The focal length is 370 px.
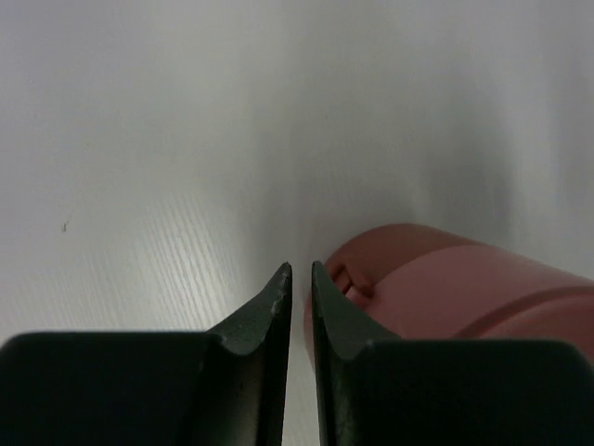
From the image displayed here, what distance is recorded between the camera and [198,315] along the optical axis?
0.865 feet

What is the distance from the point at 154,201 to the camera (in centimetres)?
24.6

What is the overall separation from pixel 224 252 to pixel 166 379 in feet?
0.759

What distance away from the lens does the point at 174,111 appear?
23.8 cm

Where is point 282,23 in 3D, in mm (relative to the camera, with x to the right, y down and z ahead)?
(-13, -133, 240)

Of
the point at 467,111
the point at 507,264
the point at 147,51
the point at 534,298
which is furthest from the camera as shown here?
the point at 467,111

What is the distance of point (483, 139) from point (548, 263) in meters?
0.124

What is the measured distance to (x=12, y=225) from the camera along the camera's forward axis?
234mm

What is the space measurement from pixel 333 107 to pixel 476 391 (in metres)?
0.243

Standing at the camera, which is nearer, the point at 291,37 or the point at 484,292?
the point at 484,292

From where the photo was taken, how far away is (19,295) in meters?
0.242

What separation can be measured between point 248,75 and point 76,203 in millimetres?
141

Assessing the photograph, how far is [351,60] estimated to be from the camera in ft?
0.823

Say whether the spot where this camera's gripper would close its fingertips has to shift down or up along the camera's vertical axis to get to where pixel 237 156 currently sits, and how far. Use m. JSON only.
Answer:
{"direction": "up", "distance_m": 0.065}

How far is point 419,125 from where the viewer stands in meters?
0.266

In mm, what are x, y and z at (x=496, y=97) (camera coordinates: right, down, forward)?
(146, -96, 272)

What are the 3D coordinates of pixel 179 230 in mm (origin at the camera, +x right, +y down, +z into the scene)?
(-85, 4, 251)

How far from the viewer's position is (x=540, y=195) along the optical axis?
293 mm

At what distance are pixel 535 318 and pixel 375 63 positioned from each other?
0.200 m

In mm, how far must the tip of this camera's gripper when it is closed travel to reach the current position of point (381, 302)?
41

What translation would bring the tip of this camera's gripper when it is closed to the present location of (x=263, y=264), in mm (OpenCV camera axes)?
(-27, 10, 116)

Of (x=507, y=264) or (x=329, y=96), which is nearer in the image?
(x=507, y=264)

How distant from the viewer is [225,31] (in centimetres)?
23.5

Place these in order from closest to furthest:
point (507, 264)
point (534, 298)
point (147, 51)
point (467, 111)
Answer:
1. point (534, 298)
2. point (507, 264)
3. point (147, 51)
4. point (467, 111)

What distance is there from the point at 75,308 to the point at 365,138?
0.235m

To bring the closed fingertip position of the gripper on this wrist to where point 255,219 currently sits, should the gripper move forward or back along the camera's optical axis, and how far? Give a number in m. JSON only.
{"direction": "forward", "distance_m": 0.109}

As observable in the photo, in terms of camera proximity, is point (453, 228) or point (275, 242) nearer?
point (275, 242)
